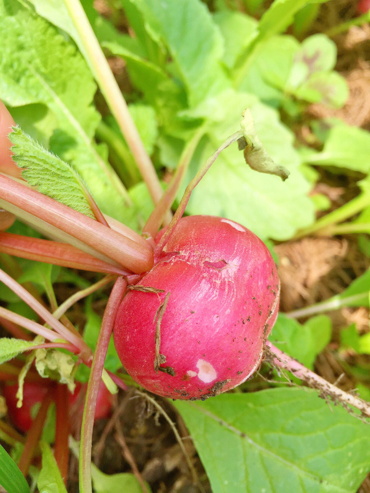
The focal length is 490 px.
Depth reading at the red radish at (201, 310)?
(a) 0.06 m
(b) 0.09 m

b

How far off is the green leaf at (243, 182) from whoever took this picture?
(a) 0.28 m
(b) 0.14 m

b

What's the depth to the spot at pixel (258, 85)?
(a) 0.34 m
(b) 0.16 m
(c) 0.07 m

b

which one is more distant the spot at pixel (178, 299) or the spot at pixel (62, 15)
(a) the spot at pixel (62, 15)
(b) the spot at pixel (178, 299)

a

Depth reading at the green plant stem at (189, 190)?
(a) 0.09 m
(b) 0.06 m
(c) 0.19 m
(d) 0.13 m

a

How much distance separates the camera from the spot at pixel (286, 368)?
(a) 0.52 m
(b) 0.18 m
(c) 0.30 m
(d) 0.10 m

d

